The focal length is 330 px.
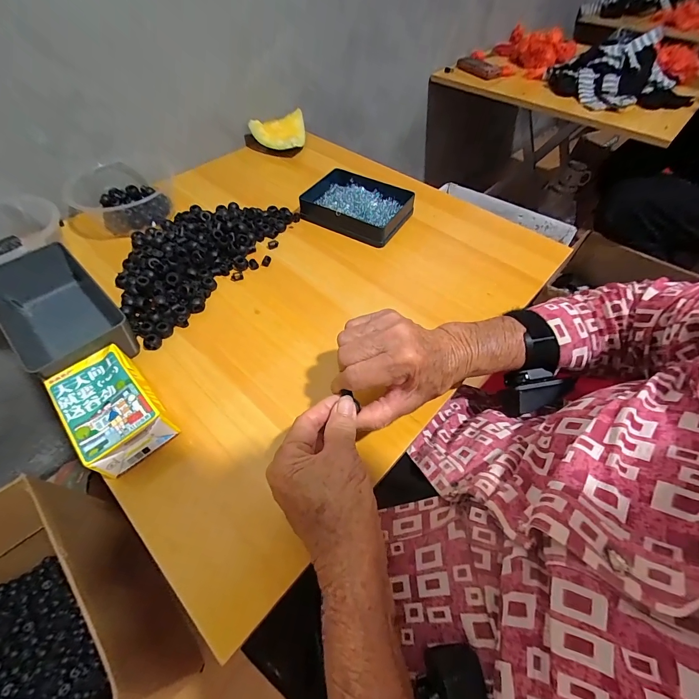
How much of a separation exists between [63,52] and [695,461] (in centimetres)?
72.5

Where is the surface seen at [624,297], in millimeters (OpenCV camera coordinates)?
(264, -49, 321)

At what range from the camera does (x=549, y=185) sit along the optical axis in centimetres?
117.4

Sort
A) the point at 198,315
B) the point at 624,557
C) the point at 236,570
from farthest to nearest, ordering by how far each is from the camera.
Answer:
the point at 198,315 > the point at 236,570 > the point at 624,557

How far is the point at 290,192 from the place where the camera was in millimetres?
568

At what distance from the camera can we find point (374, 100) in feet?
3.090

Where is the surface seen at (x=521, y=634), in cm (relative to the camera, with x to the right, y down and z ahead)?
(9.2, 15.3, 17.9)

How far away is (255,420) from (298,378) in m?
0.060

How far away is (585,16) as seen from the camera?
4.854 feet

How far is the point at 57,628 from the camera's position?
0.589 meters

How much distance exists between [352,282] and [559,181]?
3.756 ft

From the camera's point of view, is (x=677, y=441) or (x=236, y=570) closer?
(x=677, y=441)

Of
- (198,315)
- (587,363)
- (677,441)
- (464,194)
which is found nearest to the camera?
(677,441)

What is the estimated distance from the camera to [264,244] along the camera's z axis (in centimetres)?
47.8

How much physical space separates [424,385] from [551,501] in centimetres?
11.4

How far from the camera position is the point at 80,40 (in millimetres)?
418

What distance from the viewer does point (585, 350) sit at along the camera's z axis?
313 millimetres

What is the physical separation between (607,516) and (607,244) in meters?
0.931

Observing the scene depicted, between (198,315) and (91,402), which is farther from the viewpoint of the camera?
(198,315)

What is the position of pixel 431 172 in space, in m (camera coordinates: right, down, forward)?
(0.373, -0.812, 1.528)

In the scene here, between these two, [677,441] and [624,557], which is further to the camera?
[677,441]

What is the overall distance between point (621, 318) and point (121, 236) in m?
0.625

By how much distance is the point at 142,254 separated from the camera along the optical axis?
1.425 ft
